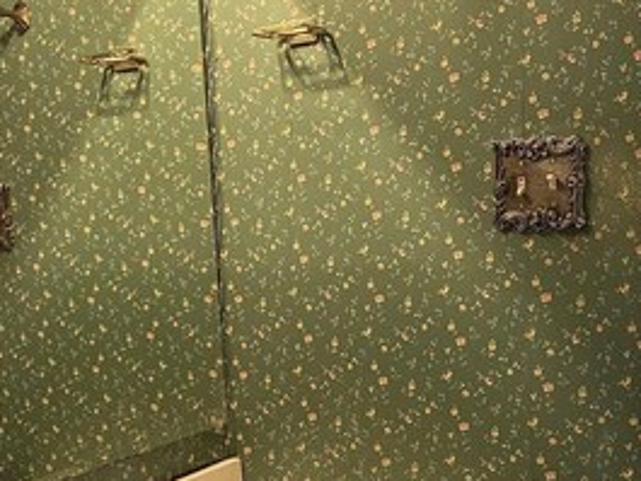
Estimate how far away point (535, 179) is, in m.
1.636
